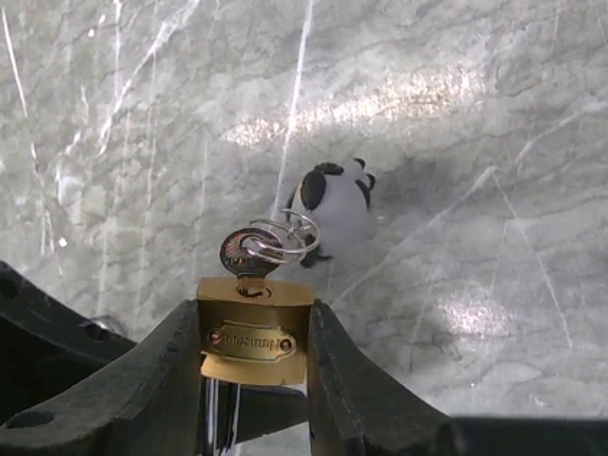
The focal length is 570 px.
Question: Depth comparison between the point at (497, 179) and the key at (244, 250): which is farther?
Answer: point at (497, 179)

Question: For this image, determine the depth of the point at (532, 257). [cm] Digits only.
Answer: 20.2

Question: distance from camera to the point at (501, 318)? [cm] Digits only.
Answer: 21.1

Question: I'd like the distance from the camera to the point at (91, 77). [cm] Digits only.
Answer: 29.3

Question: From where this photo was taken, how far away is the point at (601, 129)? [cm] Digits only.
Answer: 18.5

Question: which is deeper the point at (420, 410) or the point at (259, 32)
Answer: point at (259, 32)

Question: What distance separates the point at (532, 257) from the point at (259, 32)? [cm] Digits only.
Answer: 14.0

